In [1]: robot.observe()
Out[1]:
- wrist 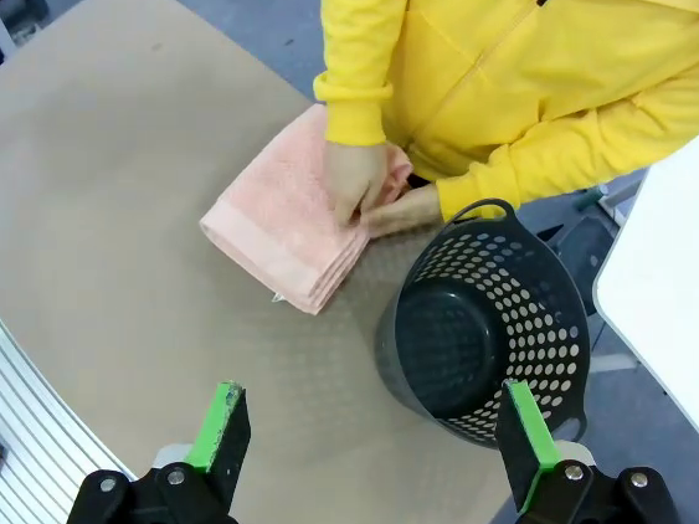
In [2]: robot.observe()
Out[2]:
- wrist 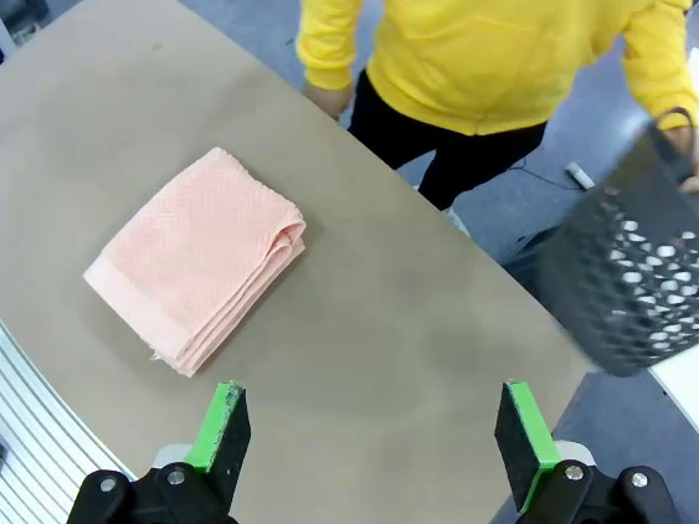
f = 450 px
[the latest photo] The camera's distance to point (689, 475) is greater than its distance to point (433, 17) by 109.3 centimetres.
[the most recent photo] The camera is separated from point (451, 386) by 63.3 centimetres.
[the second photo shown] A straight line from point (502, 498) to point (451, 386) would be 20.2 centimetres long.
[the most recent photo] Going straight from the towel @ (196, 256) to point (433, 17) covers 43.4 centimetres.
